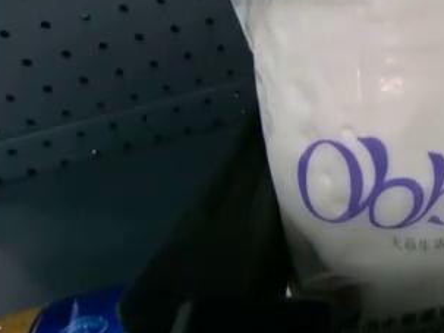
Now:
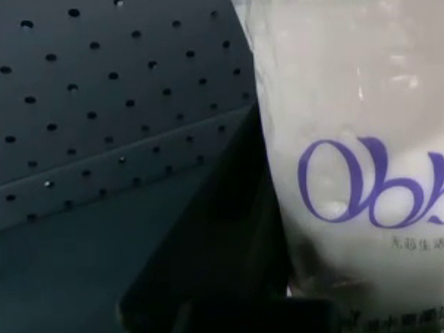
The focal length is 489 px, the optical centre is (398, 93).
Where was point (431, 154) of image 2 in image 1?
moved
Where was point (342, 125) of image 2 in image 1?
moved
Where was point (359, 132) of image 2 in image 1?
moved
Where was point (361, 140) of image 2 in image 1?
moved
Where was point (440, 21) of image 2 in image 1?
moved
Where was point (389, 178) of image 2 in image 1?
moved
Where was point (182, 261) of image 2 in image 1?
on the gripper
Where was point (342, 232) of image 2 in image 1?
moved
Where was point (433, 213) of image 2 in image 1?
moved
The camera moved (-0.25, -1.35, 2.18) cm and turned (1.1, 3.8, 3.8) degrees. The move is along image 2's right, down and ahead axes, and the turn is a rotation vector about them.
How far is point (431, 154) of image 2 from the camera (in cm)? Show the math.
Same point in image 1: it moved, so can't triangulate
Depth ≈ 7.8 cm
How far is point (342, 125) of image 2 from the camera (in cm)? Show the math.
Same point in image 1: it moved, so can't triangulate
Depth ≈ 7.8 cm
